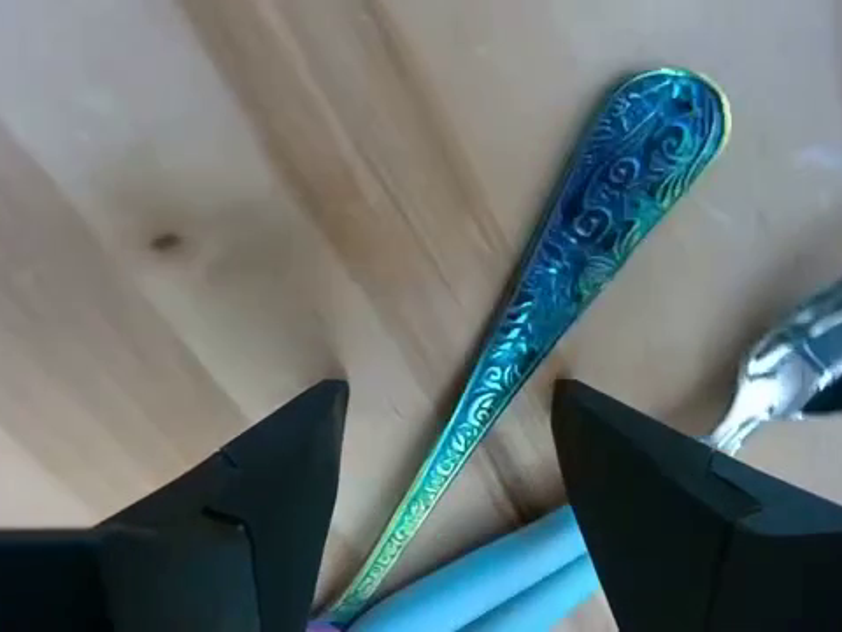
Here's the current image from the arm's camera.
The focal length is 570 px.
hmm, the iridescent spoon near (567,301)... left of my hand or right? Answer: right
Tell me whether the pale blue handle near (488,588) is above or below the gripper axis in the wrist view, and how far. (in m) No need to be exact. Answer: 0.04 down
In the gripper's camera frame: up or down to point at the iridescent spoon near (567,301)? Answer: up
